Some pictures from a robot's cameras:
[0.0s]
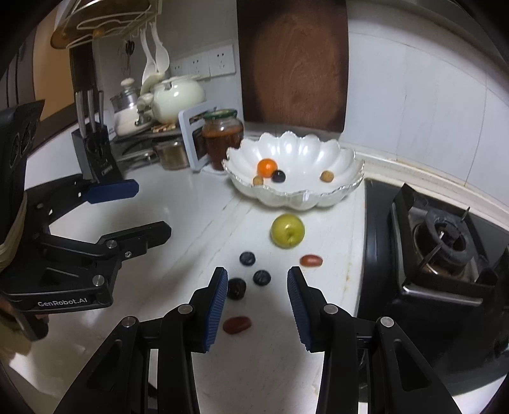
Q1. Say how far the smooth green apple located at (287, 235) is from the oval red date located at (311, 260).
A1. The distance is about 4.7 cm.

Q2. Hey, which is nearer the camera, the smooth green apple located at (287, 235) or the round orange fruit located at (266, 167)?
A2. Looks like the smooth green apple.

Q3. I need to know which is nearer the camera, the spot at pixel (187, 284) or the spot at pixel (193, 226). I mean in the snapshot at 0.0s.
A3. The spot at pixel (187, 284) is closer.

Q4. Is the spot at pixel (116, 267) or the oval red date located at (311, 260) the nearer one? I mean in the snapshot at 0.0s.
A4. The spot at pixel (116, 267) is nearer the lens.

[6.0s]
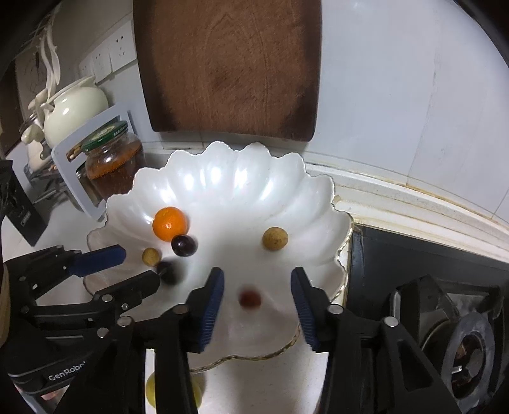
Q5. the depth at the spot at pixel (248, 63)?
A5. I'd say 17.0 cm.

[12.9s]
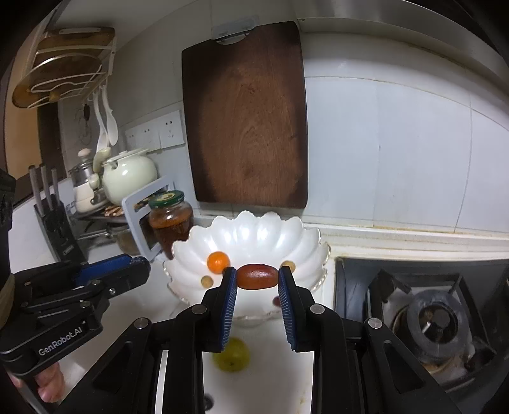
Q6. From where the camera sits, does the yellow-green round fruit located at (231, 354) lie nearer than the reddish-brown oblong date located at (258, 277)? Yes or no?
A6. no

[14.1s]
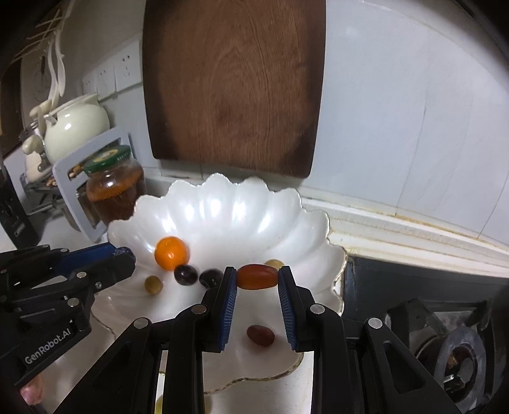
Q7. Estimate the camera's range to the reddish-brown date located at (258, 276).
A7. Estimated at 11.9 cm.

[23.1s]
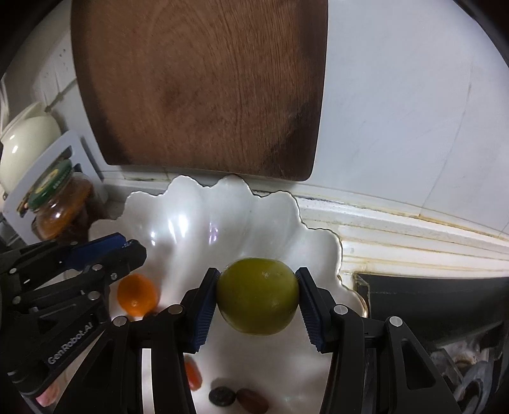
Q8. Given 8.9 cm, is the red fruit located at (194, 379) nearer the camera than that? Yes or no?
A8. no

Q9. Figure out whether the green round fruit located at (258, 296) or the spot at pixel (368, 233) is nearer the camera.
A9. Closer: the green round fruit located at (258, 296)

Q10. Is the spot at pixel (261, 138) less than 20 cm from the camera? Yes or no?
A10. yes

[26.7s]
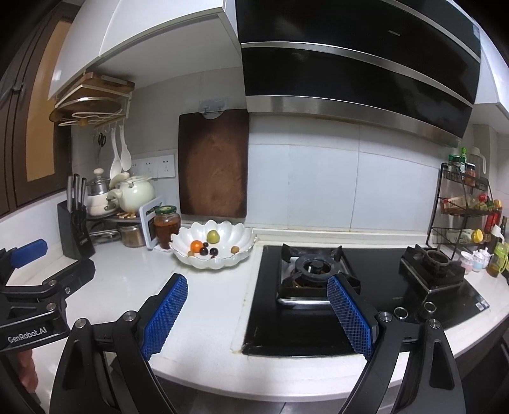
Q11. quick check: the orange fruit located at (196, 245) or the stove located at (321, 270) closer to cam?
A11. the stove

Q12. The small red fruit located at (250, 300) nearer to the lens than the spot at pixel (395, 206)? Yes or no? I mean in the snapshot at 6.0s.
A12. yes

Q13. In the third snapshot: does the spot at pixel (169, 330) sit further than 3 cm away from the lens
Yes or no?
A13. yes

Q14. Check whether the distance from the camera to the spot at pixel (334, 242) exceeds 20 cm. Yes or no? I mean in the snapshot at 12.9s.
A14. yes

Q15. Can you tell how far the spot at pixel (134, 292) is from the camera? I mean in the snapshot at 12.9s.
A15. Maybe 33.0 cm.

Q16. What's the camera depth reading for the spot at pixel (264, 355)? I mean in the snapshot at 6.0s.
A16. Close to 9.9 cm.

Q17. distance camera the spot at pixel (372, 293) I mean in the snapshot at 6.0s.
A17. Looks like 17.7 cm.

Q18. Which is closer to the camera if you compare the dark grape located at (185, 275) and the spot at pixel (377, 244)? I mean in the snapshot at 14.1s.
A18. The dark grape located at (185, 275) is closest.

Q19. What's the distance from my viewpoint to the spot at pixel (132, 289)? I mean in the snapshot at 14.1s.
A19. Roughly 19.1 cm.

